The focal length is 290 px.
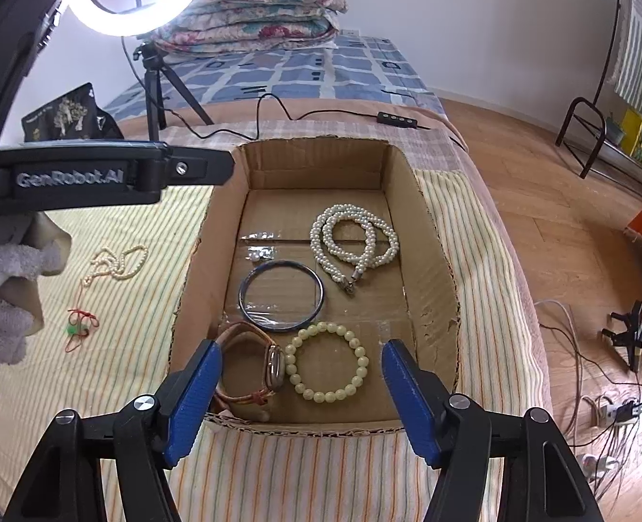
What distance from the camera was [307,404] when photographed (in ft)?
0.616

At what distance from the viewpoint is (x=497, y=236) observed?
283mm

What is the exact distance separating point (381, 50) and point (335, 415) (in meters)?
1.229

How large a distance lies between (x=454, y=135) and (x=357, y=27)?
1.180m

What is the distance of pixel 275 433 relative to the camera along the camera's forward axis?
0.413ft

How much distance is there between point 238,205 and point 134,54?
1.066ft

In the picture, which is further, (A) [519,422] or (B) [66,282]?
(B) [66,282]

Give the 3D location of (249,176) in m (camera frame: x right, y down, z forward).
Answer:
(-0.078, -0.094, 0.309)

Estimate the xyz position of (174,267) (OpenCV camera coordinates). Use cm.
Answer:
(-14.2, 0.6, 26.1)

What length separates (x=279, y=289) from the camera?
0.805 ft

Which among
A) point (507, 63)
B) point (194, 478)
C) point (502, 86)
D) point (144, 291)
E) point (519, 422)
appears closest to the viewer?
point (519, 422)

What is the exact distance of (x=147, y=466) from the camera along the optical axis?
0.149ft

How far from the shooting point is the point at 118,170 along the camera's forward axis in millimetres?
71

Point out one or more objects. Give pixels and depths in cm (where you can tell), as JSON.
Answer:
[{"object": "pearl necklace", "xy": [353, 246]}, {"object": "striped cloth", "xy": [126, 332], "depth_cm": 21.7}, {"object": "pale green bead bracelet", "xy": [329, 363]}, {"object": "leather-strap watch", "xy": [255, 370]}, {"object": "red-cord charm", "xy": [79, 325]}, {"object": "small pearl strand", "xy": [119, 263]}]

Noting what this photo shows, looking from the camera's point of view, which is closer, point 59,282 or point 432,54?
point 59,282

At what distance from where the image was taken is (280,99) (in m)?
0.507

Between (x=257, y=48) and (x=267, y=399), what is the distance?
1.156 meters

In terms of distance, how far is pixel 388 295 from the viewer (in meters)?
0.243
